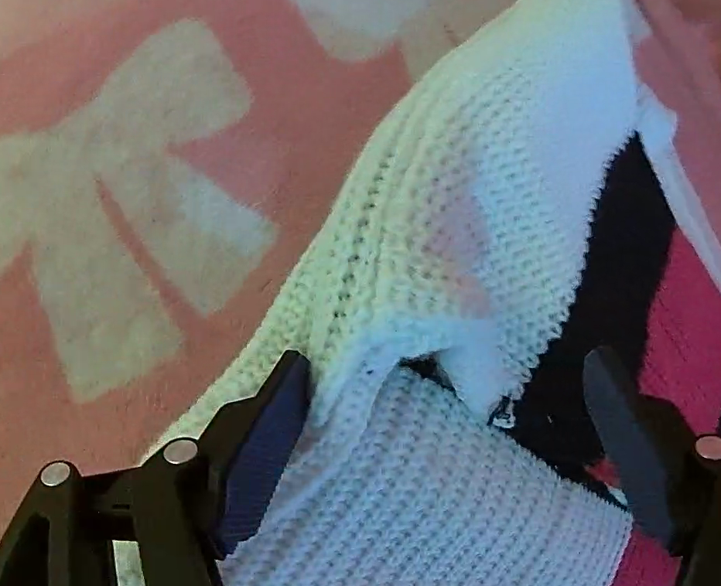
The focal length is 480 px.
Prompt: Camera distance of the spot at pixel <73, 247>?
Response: 11.6 cm

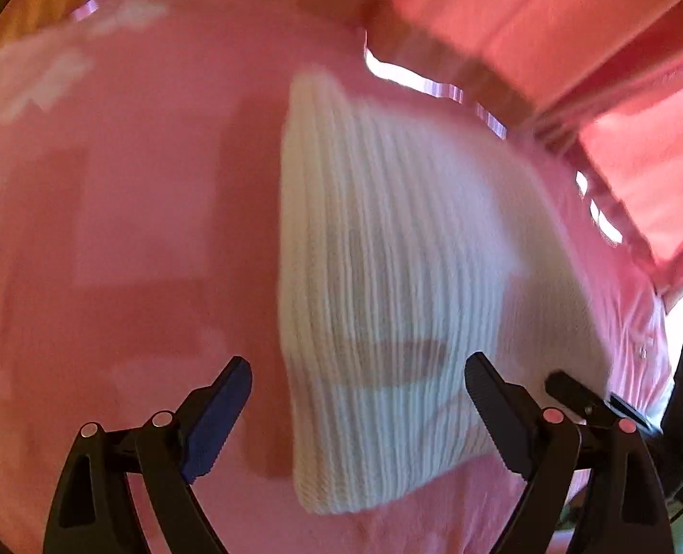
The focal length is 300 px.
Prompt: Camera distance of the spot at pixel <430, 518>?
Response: 17.1 cm

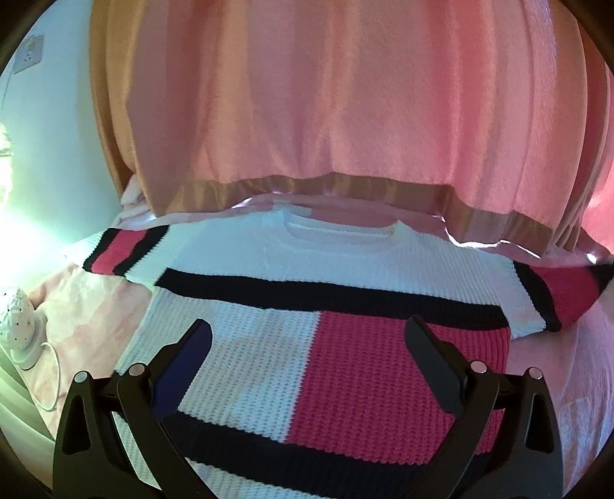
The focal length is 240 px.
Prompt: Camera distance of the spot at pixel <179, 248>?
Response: 37.4 cm

